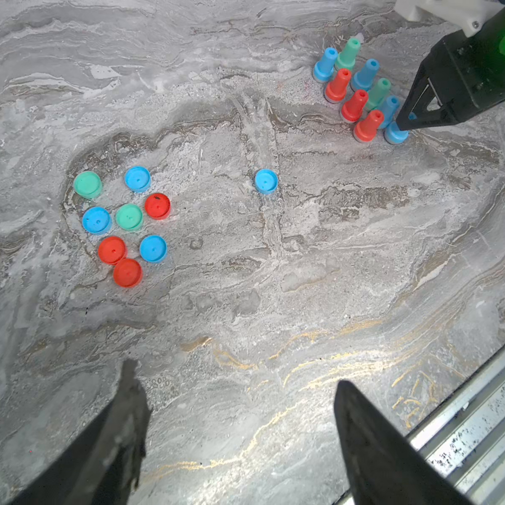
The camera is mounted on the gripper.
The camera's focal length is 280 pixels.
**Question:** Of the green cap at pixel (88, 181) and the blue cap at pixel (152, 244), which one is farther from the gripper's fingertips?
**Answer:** The green cap.

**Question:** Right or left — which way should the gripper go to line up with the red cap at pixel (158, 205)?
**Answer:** Left.

